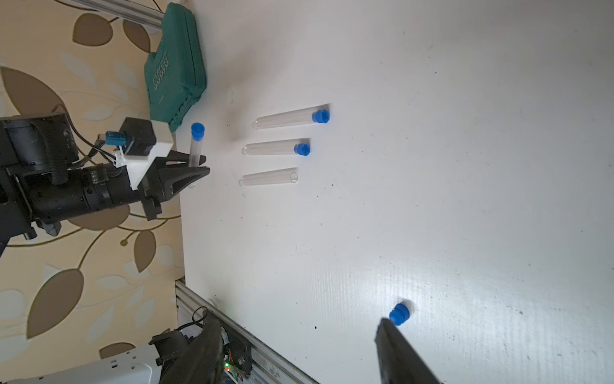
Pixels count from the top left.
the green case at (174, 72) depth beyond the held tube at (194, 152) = 11.2 centimetres
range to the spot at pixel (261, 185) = 43.0 centimetres
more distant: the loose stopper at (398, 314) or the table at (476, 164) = the loose stopper
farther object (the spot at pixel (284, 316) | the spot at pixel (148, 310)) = the spot at pixel (148, 310)
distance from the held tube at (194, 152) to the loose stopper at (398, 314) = 37.0 centimetres
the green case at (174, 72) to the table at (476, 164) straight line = 57.0 centimetres
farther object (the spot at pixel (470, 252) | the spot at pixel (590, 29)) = the spot at pixel (470, 252)
